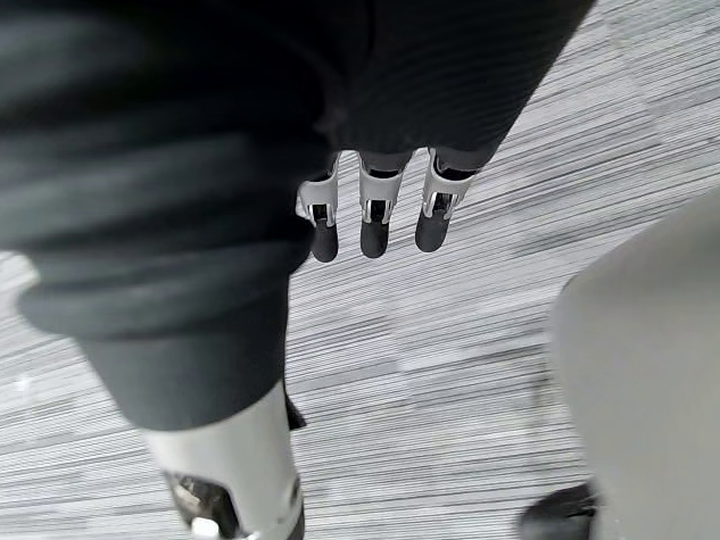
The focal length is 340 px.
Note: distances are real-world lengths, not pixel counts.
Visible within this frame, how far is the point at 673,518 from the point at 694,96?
615mm

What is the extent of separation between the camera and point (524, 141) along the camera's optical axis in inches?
21.70

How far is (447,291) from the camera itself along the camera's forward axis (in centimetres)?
56.2

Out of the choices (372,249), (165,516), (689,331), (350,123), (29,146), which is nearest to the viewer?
(29,146)

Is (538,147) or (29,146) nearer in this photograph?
(29,146)

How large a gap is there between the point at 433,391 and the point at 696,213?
17.91 inches

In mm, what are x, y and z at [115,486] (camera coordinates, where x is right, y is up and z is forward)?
(-486, -430, 651)

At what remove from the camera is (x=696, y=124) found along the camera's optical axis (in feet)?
1.597

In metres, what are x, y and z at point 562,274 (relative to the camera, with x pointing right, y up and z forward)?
(0.301, -0.007, 0.520)

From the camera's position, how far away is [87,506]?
66.8cm

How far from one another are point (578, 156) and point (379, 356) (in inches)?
17.16

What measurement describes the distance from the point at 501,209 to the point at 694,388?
18.13 inches

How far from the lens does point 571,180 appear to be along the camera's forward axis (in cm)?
53.0

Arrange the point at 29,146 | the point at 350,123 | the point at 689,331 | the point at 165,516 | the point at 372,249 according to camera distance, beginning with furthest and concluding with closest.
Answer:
the point at 165,516 → the point at 372,249 → the point at 689,331 → the point at 350,123 → the point at 29,146

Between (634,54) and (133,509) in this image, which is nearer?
(634,54)

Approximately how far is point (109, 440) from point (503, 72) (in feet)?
2.934

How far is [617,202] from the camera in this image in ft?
1.677

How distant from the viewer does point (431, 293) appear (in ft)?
1.867

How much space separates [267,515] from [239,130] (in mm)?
72

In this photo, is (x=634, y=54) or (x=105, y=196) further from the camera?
(x=634, y=54)

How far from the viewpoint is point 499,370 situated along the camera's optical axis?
1.728ft

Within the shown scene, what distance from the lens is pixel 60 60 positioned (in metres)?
0.035

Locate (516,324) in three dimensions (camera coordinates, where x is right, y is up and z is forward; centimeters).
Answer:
(23.9, -8.4, 52.7)
